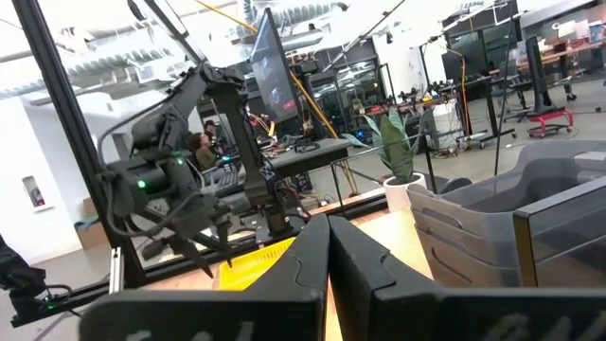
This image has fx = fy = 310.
Operator: Okay, point <444, 103> versus point <321, 34>: which one's closer to the camera?
(A) point <321, 34> (B) point <444, 103>
Robot: B
Operator: the depth at point <75, 130>?
(A) 0.2 m (B) 0.3 m (C) 0.7 m
Robot: C
Operator: Please report the distance between the lens and point <464, 188>.
(A) 0.4 m (B) 0.7 m (C) 1.4 m
Robot: A
Operator: please estimate depth for point <109, 110>
(A) 7.2 m (B) 12.3 m (C) 4.2 m (D) 21.1 m
Robot: C
Operator: How far is point <359, 100> from me, looking through this camera?
(A) 9.5 m (B) 6.5 m (C) 3.1 m (D) 4.5 m
Robot: D
Operator: Depth of point <244, 37> from the viewer?
(A) 8.6 m (B) 6.0 m (C) 4.2 m (D) 2.9 m
Robot: C
Operator: what's the real distance point <359, 100> to point <444, 103>
(A) 0.6 m (B) 1.2 m
Robot: B
